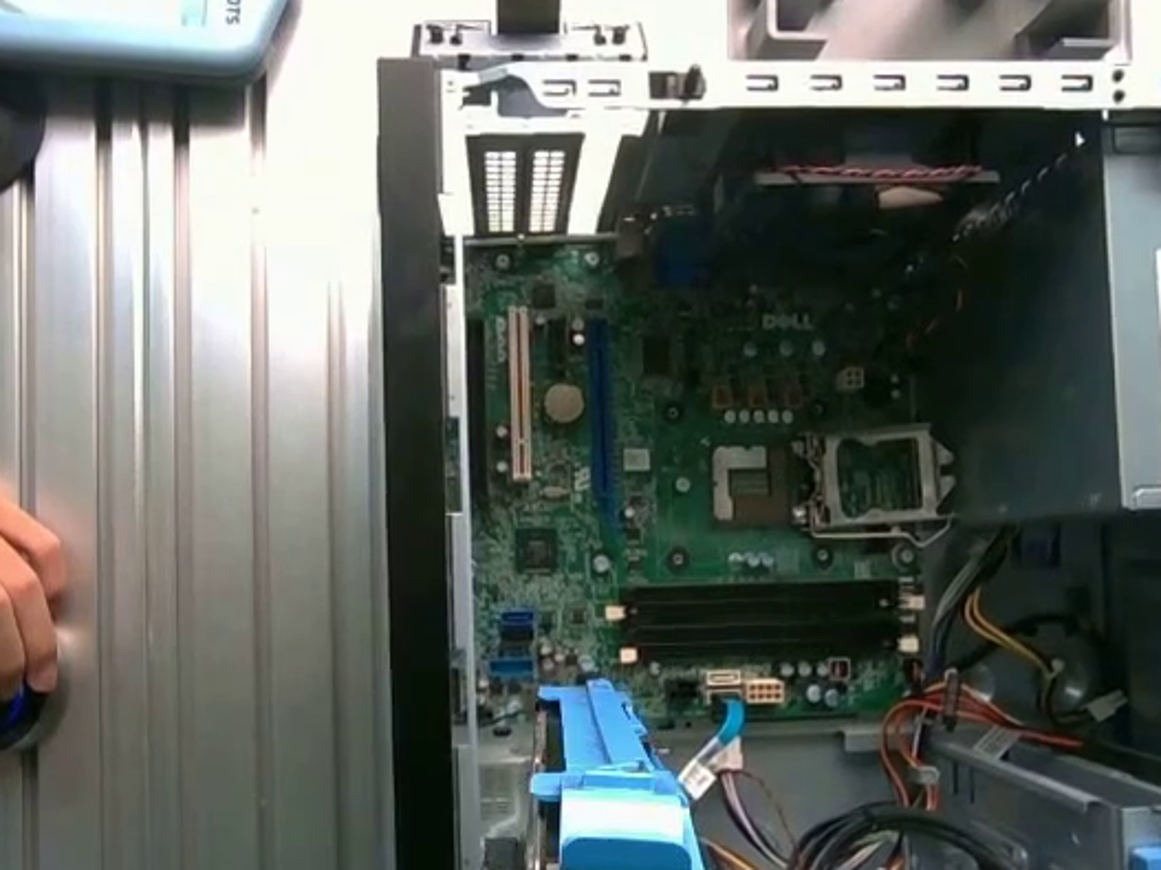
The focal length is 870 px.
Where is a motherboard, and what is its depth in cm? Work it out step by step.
Position in the image: (710, 483)
Edge pixels: (707, 288), (712, 713)
Size in the image = √((712 - 707)² + (713 - 288)²) = 425 px
Actual size ≈ 21.6 cm
Distance = focal length × actual size / size in the image = 870 × 21.6 / 425 = 44.2 cm
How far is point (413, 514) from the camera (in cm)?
28.1
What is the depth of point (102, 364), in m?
0.450
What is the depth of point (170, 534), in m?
0.448
